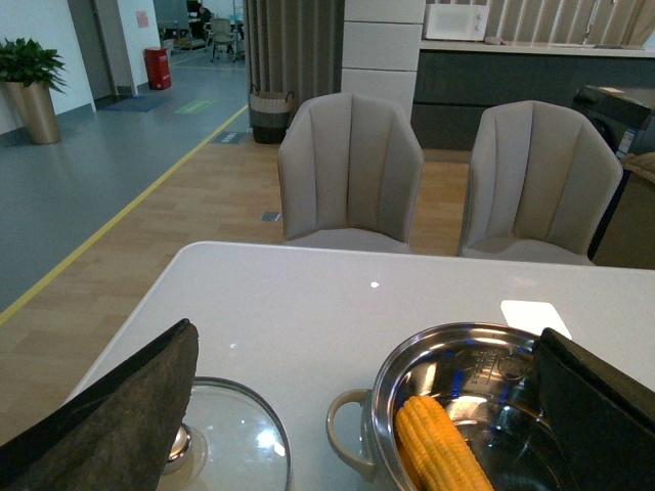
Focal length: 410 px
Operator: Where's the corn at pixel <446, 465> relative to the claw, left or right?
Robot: Right
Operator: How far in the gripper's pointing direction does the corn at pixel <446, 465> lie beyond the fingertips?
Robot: 11.1 cm
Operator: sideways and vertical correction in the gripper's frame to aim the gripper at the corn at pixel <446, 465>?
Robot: 8.4 cm right, then 23.0 cm down
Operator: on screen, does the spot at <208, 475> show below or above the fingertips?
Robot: Below
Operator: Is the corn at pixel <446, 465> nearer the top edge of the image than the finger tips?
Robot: No
